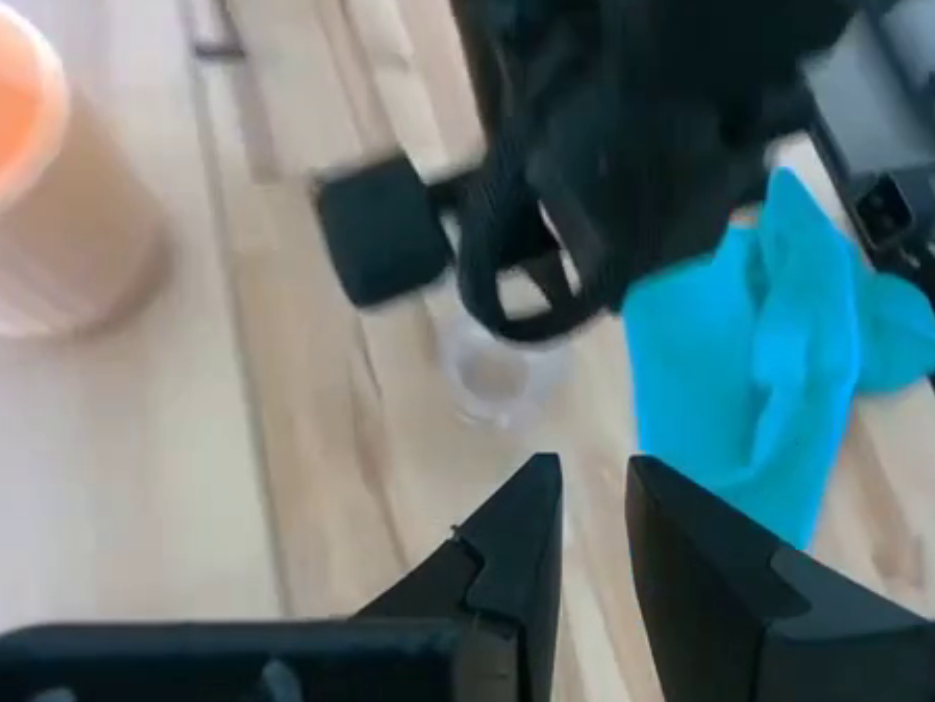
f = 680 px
Q1. Must the jaws be moved left so they line up with the cloth at pixel (771, 330)? Reply YES or NO.
A1. NO

Q2. the depth at the cloth at pixel (771, 330)?
A2. 433 millimetres

Q3. Determine the axial distance between the fingertips and the orange mug at pixel (13, 213).
A3. 93 millimetres

Q4. Which way should I jog the tool to line it up with the orange mug at pixel (13, 213), left or right?
A4. left

